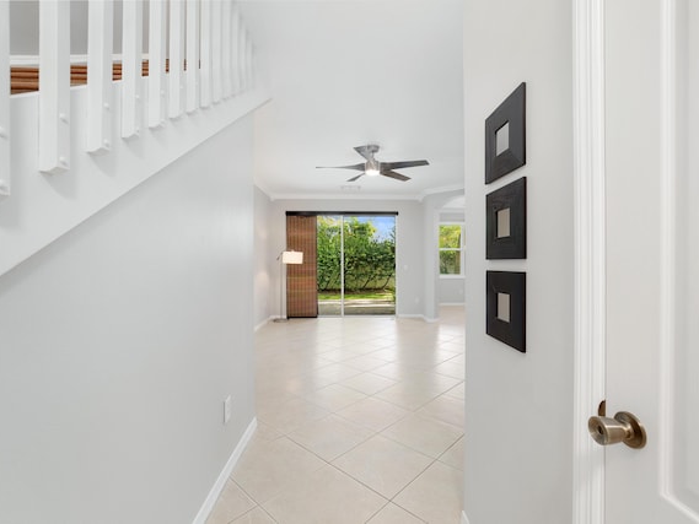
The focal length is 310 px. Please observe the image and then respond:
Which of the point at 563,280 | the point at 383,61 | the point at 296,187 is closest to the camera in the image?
the point at 563,280

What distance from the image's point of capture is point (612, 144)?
1.93 feet

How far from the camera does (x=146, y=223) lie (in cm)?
113

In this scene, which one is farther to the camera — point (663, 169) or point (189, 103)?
point (189, 103)

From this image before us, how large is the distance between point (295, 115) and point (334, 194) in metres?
3.51

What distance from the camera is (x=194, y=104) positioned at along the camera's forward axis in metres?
1.29

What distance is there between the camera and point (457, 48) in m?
1.99

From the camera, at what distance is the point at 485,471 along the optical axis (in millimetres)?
1184

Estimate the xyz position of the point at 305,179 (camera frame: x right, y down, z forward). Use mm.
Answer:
(-756, -1442, 5431)

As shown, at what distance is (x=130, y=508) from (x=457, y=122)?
11.7 feet

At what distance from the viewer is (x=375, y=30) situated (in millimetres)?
1849

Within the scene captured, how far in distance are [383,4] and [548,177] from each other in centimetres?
149

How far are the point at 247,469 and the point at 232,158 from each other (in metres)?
1.88

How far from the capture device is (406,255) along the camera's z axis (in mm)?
6773

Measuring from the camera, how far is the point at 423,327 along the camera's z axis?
5834mm

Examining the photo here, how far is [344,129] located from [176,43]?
2305 millimetres

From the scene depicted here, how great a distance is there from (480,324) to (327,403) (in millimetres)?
1941

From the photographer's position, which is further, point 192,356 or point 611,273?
point 192,356

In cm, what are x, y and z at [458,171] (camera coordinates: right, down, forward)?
(176, -145, 482)

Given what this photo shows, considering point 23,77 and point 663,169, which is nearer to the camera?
point 663,169

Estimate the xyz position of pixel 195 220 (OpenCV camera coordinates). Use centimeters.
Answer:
(-72, -20, 149)

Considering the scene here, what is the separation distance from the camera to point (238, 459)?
1937mm

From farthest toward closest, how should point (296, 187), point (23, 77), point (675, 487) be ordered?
point (296, 187)
point (23, 77)
point (675, 487)
